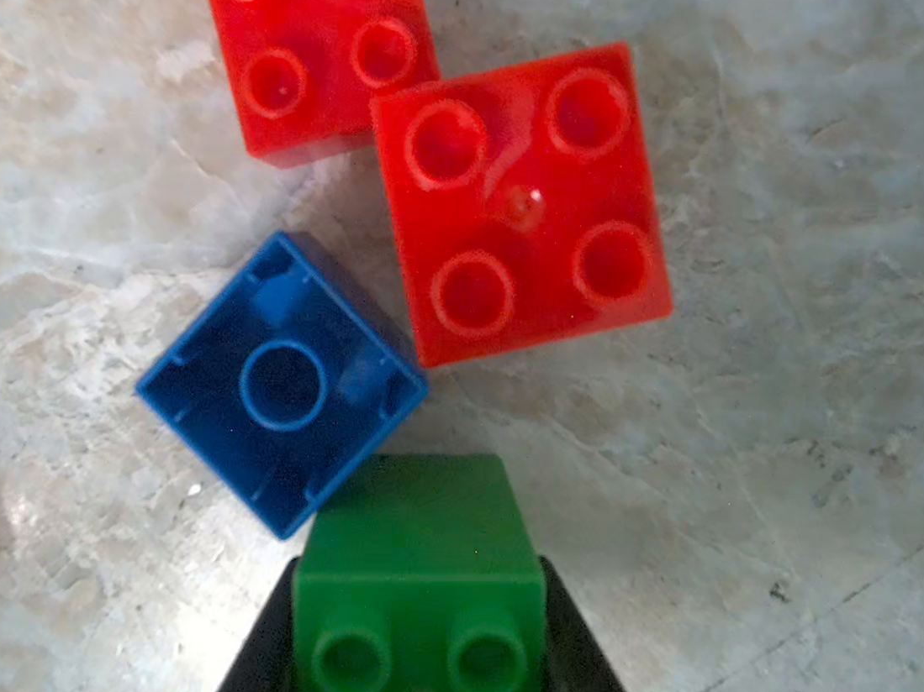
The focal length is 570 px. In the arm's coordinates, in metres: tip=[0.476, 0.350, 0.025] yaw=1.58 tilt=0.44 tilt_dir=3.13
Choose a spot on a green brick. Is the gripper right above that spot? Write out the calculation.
Green brick: pixel (417, 613)
Spot straight below the gripper: (410, 589)
Offset right in the picture ~ 0.000 m
Offset up in the picture ~ 0.011 m, after correcting for the viewing angle (in raw pixels, the point is below the landing spot)
Picture right, in the arm's axes = (cos(yaw), sin(yaw)) = (cos(1.58), sin(1.58)) = (-0.009, 1.000)
Picture up, in the arm's axes = (-sin(yaw), cos(yaw)) = (-1.000, -0.009)
Move = offset right * picture right + offset up * picture up = 0.000 * (-0.009, 1.000) + 0.011 * (-1.000, -0.009) = (-0.011, 0.000) m
New position = tip + move = (0.476, 0.350) + (-0.011, 0.000) = (0.465, 0.350) m
Length of the move = sqrt((-0.011)**2 + 0.000**2) = 0.011 m
Lined up (within 0.02 m)? 0.011 < 0.02, so yes
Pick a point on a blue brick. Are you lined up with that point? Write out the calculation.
Blue brick: pixel (287, 382)
Spot straight below the gripper: (410, 589)
Offset right in the picture ~ -0.020 m
Offset up in the picture ~ 0.033 m
Picture right, in the arm's axes = (cos(yaw), sin(yaw)) = (cos(1.58), sin(1.58)) = (-0.009, 1.000)
Picture up, in the arm's axes = (-sin(yaw), cos(yaw)) = (-1.000, -0.009)
Move = offset right * picture right + offset up * picture up = -0.020 * (-0.009, 1.000) + 0.033 * (-1.000, -0.009) = (-0.033, -0.020) m
New position = tip + move = (0.476, 0.350) + (-0.033, -0.020) = (0.443, 0.330) m
Length of the move = sqrt((-0.033)**2 + (-0.020)**2) = 0.039 m
Lined up (within 0.02 m)? 0.039 >= 0.02, so no
